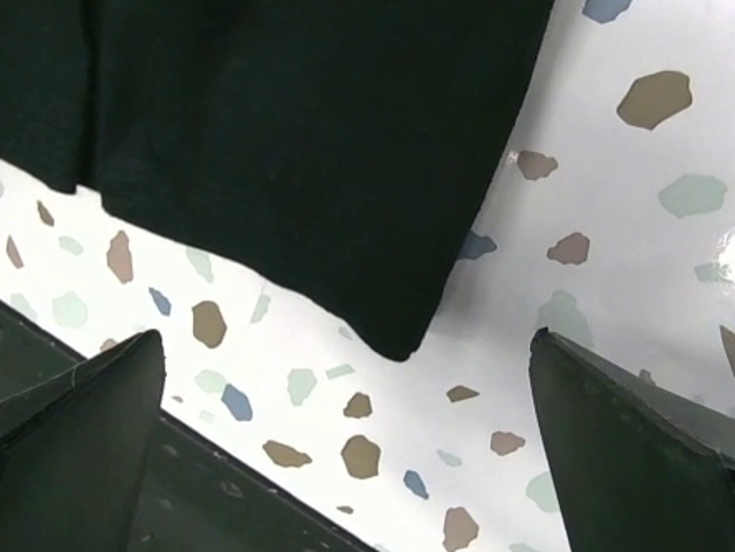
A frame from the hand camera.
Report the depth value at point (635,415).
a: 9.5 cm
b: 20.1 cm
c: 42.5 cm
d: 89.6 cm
a
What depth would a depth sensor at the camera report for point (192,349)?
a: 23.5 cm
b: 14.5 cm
a
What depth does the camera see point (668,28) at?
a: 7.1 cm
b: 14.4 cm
b
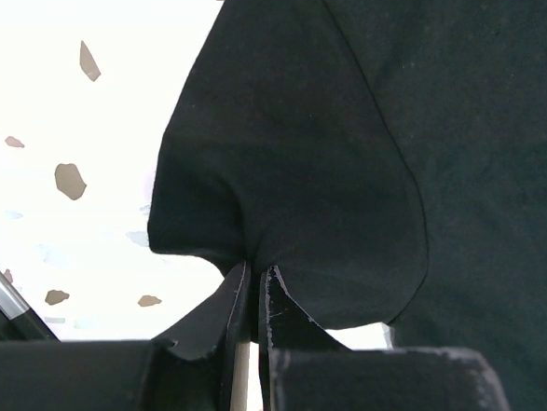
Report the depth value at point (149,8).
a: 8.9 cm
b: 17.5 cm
b
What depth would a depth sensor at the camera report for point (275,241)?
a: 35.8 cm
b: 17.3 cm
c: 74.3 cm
b
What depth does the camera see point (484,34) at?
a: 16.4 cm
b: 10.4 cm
a
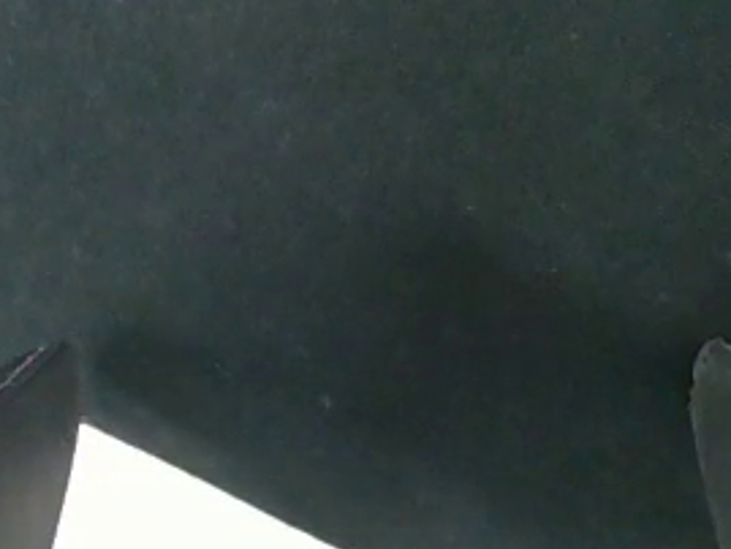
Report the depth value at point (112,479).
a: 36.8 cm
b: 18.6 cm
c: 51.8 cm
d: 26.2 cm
b
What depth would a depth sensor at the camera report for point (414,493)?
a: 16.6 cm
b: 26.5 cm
a
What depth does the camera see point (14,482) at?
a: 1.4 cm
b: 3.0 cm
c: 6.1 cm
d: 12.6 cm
d
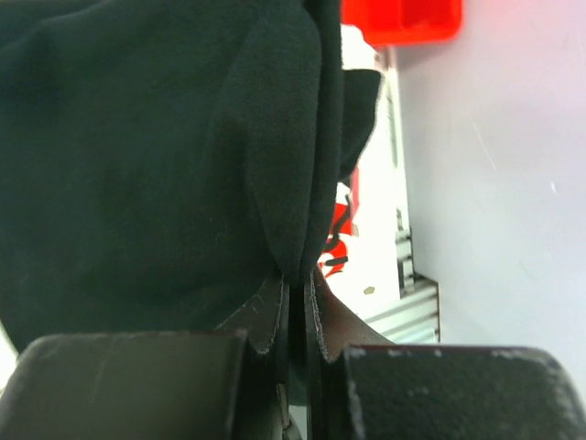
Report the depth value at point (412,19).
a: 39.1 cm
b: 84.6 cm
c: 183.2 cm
a
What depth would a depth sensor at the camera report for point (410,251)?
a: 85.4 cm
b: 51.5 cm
b
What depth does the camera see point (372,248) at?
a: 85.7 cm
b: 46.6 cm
b
